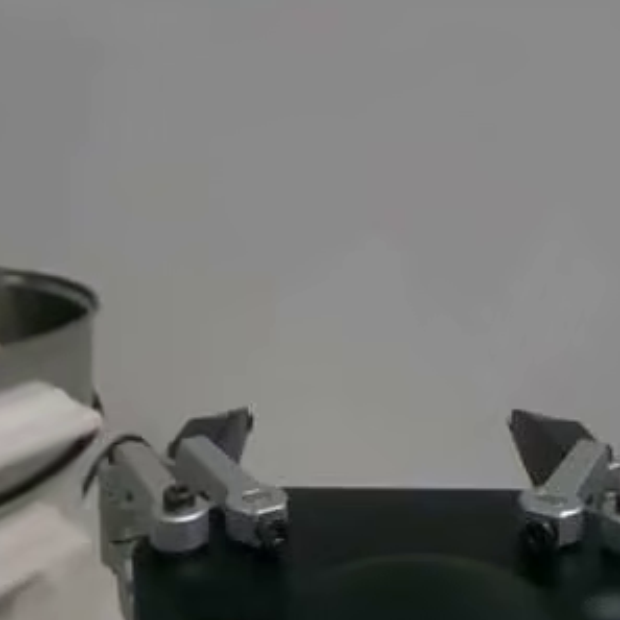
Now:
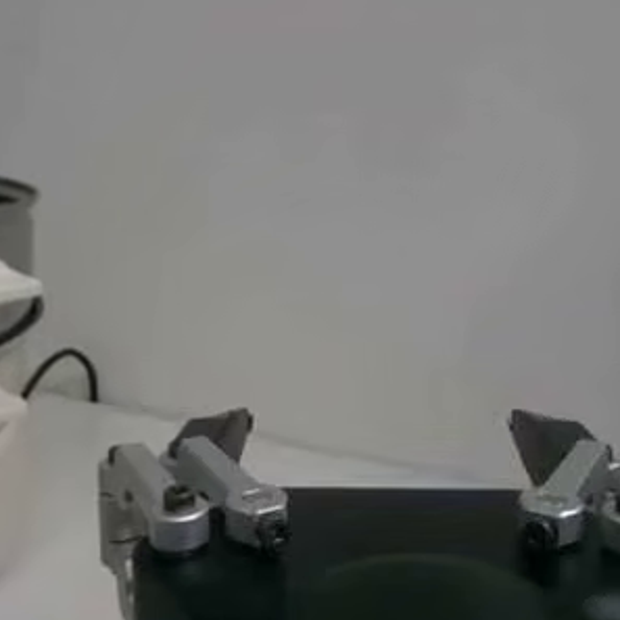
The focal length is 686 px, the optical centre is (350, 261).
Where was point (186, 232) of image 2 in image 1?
[242, 317]
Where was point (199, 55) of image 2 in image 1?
[254, 141]
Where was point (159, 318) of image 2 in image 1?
[216, 403]
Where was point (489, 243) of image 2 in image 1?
[556, 331]
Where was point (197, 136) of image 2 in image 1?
[252, 221]
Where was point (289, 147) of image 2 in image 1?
[345, 232]
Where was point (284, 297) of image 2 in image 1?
[343, 384]
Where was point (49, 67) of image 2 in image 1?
[106, 154]
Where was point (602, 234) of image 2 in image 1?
out of view
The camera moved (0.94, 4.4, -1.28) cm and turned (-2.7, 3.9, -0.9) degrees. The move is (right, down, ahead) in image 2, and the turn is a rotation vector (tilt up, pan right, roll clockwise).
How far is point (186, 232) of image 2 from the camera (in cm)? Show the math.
In image 1: (242, 317)
Lens distortion: small
Without the rotation = (242, 317) rotated by (2.7, -3.9, 0.9) degrees = (193, 283)
Disparity in y = 283 − 232 = 51 px
Pixels from centre = 283 − 261 = 22 px
Depth = (focal length × move down − pixels from centre × move ahead) / disparity = (686 × 4.4 − 22 × (-1.28)) / 51 = (3018.4 − (-28.16)) / 51 = 3046.56 / 51 = 59.7 cm
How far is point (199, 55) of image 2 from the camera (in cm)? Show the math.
In image 1: (254, 141)
Lens distortion: small
Without the rotation = (254, 141) rotated by (2.7, -3.9, 0.9) degrees = (207, 104)
Disparity in y = 104 − 55 = 49 px
Pixels from centre = 104 − 261 = -157 px
Depth = (focal length × move down − pixels from centre × move ahead) / disparity = (686 × 4.4 − (-157) × (-1.28)) / 49 = (3018.4 − 200.96) / 49 = 2817.44 / 49 = 57.5 cm
